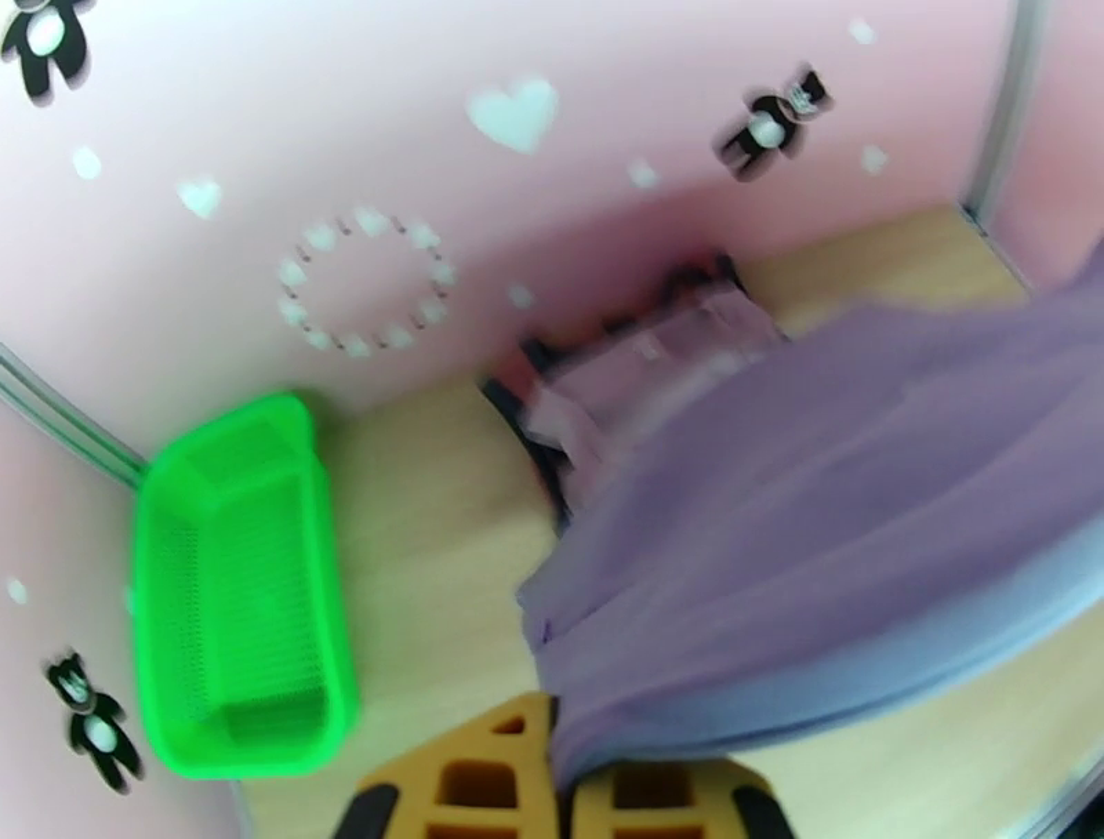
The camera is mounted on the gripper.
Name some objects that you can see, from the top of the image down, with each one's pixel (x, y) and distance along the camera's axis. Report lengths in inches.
- pink folded cloth: [612, 399]; 20.8 in
- green plastic basket: [244, 665]; 19.9 in

